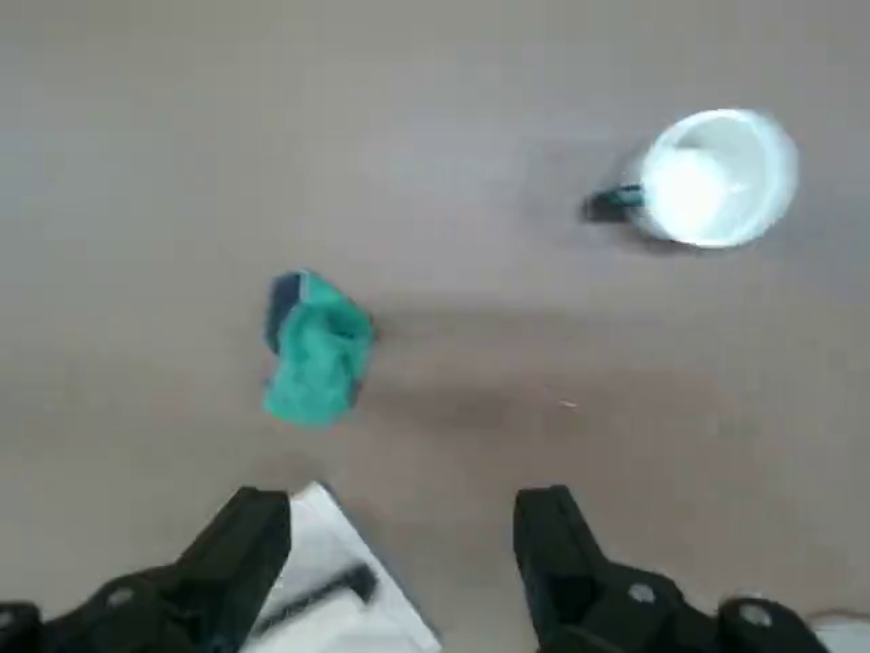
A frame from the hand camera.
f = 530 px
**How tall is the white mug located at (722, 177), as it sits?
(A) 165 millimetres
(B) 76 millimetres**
(B) 76 millimetres

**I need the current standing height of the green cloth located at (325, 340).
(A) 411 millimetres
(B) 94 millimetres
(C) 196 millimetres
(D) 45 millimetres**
(D) 45 millimetres

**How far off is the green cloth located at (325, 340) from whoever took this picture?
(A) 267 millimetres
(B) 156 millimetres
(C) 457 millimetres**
(C) 457 millimetres

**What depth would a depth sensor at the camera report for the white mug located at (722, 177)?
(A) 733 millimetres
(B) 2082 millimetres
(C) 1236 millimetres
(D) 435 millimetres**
(D) 435 millimetres

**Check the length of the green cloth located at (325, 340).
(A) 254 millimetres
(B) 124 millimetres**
(B) 124 millimetres

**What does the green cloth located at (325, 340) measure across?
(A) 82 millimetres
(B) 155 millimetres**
(A) 82 millimetres

